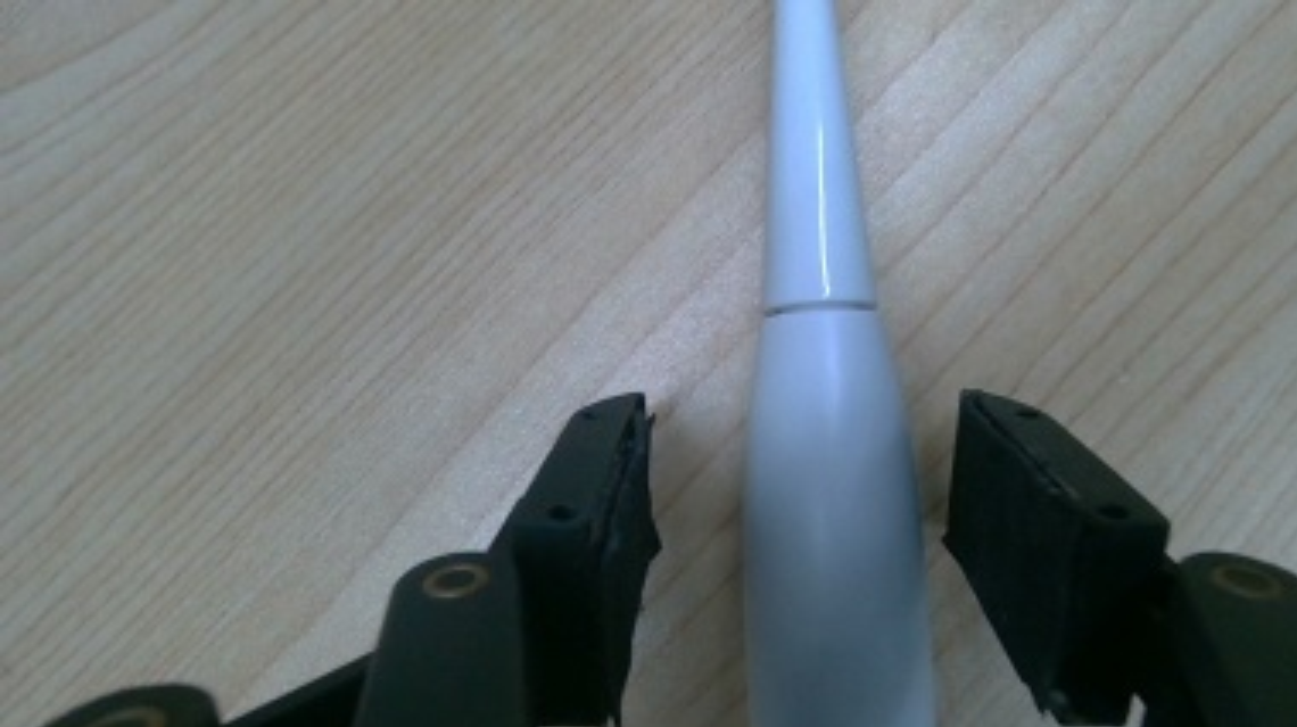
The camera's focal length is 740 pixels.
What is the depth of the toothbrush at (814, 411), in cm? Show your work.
Physical size ≈ 2.0 cm
Edges: (751, 416), (904, 406)
Apparent size = sqrt((904 - 751)^2 + (416 - 406)^2) = 153 px
Distance = focal length * physical size / apparent size = 740 * 2.0 / 153 = 9.7 cm
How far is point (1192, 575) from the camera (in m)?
0.07
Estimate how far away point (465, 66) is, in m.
0.12
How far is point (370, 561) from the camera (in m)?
0.12
